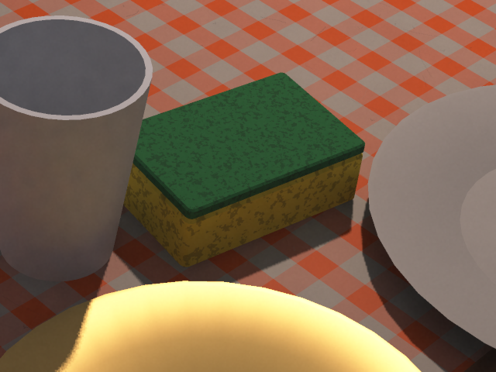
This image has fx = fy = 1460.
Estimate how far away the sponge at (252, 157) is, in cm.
71.1
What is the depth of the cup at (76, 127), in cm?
65.2
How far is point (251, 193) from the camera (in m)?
0.67
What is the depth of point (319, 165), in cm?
68.5
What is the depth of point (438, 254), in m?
0.68
